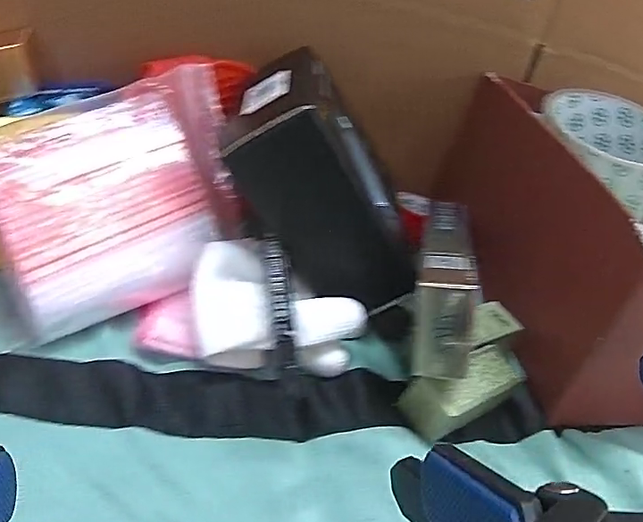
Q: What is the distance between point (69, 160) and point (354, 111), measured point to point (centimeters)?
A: It's about 19 cm.
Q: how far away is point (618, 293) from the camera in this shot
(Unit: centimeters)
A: That's 27 cm.
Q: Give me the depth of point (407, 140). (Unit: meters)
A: I'd say 0.41 m.
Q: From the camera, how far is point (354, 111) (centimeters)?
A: Its depth is about 39 cm.
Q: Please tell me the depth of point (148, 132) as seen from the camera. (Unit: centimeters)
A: Around 28 cm.
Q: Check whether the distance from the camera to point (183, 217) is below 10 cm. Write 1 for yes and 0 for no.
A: 0
